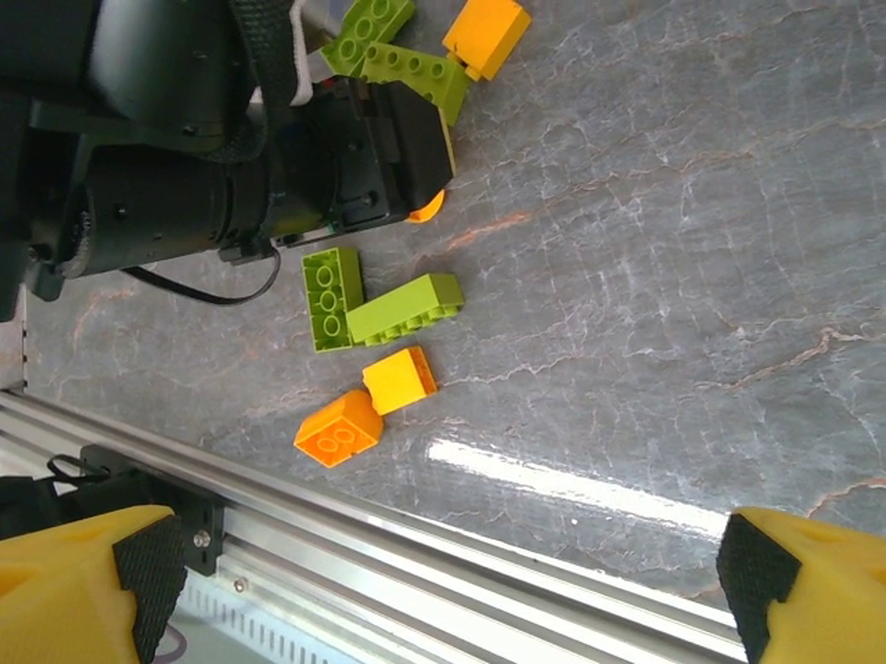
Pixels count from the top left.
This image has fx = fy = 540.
<question>Which is positioned closer to the gripper's fingertips, the rectangular orange plastic brick at (342,429) or the green brick at (432,298)?</question>
<answer>the green brick</answer>
<question>Answer up or down. In the frame, which way is the green brick at (432,298) from the lime-green brick at (438,79)?</question>
<answer>down</answer>
